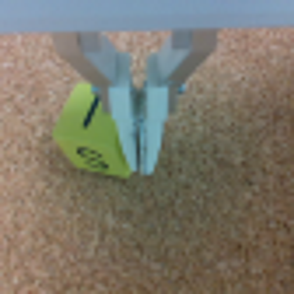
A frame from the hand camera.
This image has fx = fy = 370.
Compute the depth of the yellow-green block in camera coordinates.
roughly 23.0cm
